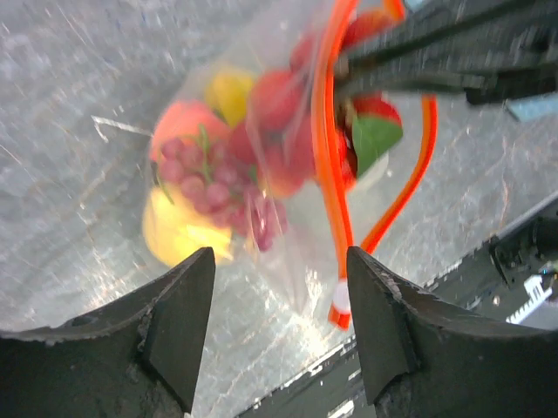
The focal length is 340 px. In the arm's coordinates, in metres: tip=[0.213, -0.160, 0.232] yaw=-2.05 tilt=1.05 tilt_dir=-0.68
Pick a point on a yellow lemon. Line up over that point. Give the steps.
Yellow lemon: at (177, 231)
Spot straight below the gripper: (214, 255)
Offset right in the picture ≈ -0.040 m
Offset up in the picture ≈ 0.018 m
Picture right, in the arm's axes = (cos(yaw), sin(yaw)) = (cos(-2.05), sin(-2.05)) = (-0.461, -0.887)
Picture up, in the arm's axes = (-sin(yaw), cos(yaw)) = (0.887, -0.461)
Move = offset right × picture right + offset up × picture up = -0.040 × (-0.461, -0.887) + 0.018 × (0.887, -0.461) = (0.034, 0.027) m
Goal = tip + move = (0.213, -0.160) + (0.034, 0.027) = (0.247, -0.133) m
Distance to move = √(0.034² + 0.027²) = 0.043 m
Lined up before moving (within 0.02 m)? 0.043 ≥ 0.02, so no
